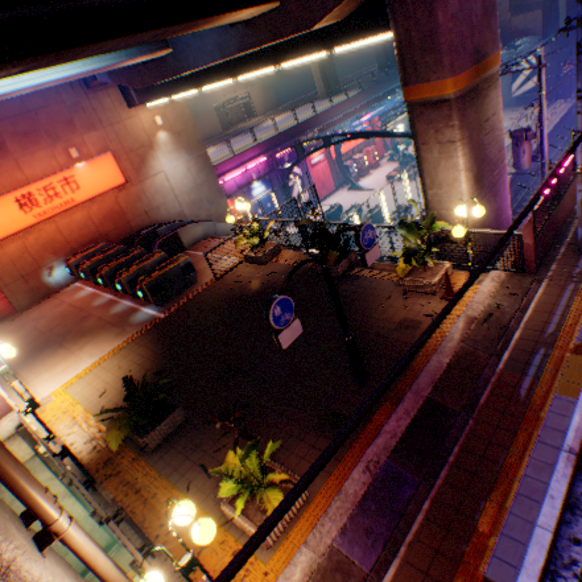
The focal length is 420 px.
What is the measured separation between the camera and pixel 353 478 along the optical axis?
24.2ft

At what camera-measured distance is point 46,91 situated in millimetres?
18808

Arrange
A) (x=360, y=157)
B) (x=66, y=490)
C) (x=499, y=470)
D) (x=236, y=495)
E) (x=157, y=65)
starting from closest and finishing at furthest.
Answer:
(x=499, y=470), (x=236, y=495), (x=66, y=490), (x=157, y=65), (x=360, y=157)

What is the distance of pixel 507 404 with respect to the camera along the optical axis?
25.5 feet

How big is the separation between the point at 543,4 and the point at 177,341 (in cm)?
4908

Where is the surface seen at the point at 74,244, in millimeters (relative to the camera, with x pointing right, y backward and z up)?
(-10134, -20671, 2247)

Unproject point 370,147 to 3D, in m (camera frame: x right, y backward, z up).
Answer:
(8.22, -42.15, 14.86)

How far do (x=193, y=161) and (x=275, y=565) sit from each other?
21.6m

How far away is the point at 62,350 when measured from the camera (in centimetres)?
1522

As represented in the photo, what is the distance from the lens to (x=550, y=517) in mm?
6027

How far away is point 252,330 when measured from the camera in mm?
12385

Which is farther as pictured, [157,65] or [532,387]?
[157,65]

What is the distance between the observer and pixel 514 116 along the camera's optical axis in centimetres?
4222

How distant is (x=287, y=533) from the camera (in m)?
7.06

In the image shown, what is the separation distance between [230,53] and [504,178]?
933 cm

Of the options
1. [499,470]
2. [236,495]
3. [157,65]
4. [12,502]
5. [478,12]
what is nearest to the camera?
[499,470]

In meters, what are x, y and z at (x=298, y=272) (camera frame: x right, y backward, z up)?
(0.31, -14.48, 0.67)

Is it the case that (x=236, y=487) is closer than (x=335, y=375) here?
Yes

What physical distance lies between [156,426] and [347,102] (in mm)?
36782

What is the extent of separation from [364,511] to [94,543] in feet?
12.6

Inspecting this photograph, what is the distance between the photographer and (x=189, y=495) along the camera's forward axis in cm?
836

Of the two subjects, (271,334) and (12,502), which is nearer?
(271,334)

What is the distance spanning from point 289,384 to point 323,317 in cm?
249
